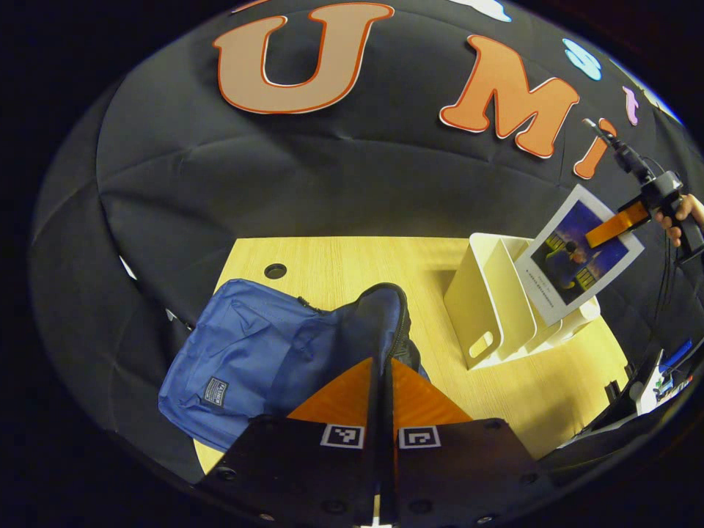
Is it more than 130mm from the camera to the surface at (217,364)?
yes
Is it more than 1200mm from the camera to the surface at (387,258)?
no
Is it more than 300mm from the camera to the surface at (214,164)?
yes
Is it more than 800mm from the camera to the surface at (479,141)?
no
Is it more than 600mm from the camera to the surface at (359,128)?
no
